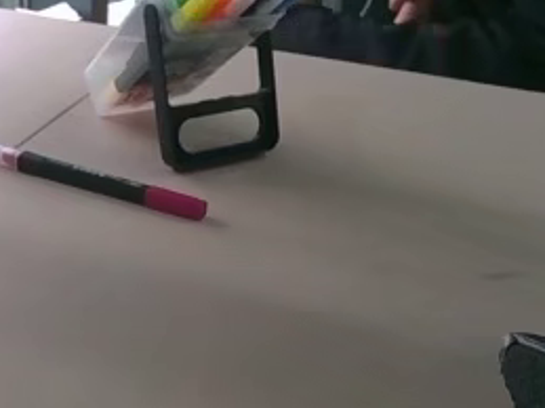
[INFO] the surface at [45, 251] to the surface at [512, 226] dist: 0.243 metres
[INFO] front-most of the surface at [207, 85], the surface at [188, 377]: the surface at [188, 377]
[INFO] camera-to-surface at [512, 226] distance: 0.463 metres
[INFO] Euclidean the surface at [188, 377]–the surface at [190, 41]: 0.233 metres
[INFO] the surface at [131, 15] vs the surface at [45, 251] nearer: the surface at [45, 251]
[INFO] depth to the surface at [190, 41]: 0.482 metres
